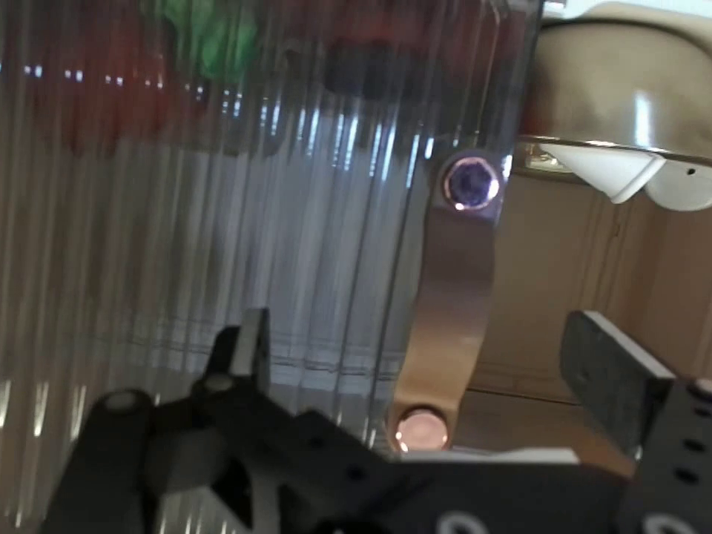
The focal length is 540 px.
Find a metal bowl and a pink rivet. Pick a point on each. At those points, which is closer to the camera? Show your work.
Metal bowl: pixel (629, 89), depth ≈ 26.9 cm
Pink rivet: pixel (421, 430), depth ≈ 16.5 cm
Comparison: 16.5 < 26.9
Closer to the camera: pink rivet
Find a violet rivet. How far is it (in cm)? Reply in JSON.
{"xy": [472, 182], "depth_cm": 15.4}
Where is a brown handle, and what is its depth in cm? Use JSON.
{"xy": [452, 297], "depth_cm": 15.8}
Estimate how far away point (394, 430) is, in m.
0.168
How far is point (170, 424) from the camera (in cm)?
11.0
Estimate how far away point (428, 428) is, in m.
0.165
